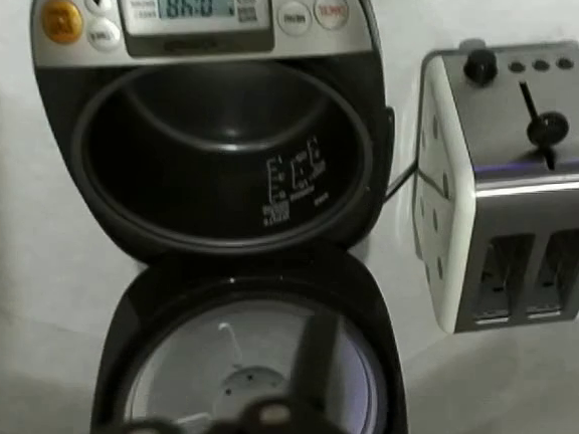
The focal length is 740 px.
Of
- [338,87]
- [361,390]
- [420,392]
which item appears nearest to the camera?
[338,87]

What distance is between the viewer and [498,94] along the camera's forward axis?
620 millimetres

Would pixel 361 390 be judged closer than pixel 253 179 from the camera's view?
Yes

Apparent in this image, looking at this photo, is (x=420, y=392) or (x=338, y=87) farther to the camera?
(x=420, y=392)

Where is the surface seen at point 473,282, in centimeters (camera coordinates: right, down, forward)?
(16.3, 5.8, 63.7)

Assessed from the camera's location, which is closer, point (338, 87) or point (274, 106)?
point (338, 87)

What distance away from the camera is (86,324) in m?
1.001

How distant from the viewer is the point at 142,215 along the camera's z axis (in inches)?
24.18

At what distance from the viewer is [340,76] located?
472mm

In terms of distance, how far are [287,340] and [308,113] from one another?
0.200 metres

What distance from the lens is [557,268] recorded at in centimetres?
68.5

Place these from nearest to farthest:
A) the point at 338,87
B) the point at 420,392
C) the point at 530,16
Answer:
the point at 338,87
the point at 530,16
the point at 420,392

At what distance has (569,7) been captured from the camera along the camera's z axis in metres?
0.645

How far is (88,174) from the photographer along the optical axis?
1.840 ft

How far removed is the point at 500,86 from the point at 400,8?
0.110m

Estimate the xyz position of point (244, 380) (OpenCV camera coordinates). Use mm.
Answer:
(-34, 126, 573)

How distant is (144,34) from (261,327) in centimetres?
25.0

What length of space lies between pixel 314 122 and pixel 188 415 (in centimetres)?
26.6

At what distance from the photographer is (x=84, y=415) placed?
97.6cm

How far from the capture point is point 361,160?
0.543m

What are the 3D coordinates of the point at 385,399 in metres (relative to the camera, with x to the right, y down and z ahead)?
(0.072, 0.138, 0.545)

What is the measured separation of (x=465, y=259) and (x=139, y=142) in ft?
0.926

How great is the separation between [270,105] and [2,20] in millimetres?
222
